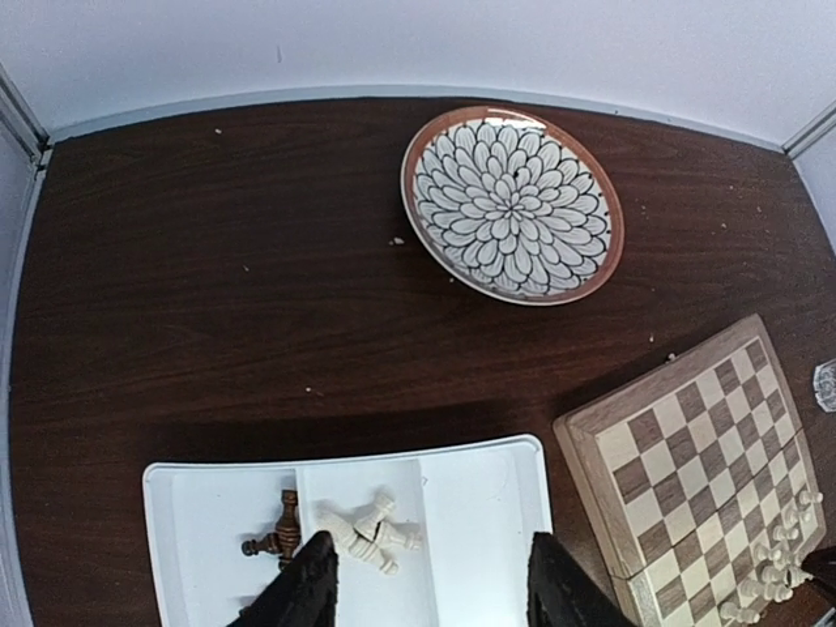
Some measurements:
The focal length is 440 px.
**Report the distance the white tray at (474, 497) lies ahead of the fingertips along the gripper's heading. No need to be exact. Say it as you would aloud.**
one hundred sixty-four millimetres

**How much reach is still needed along the approach axis to get level with the board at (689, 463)? No need to be exact. Say it as you would aloud.**
one hundred eighty-five millimetres

**Determine if the white tray is positioned left of the end effector. (Y/N)**
N

**Does reaching the board mean moving the hand left or right?**
right

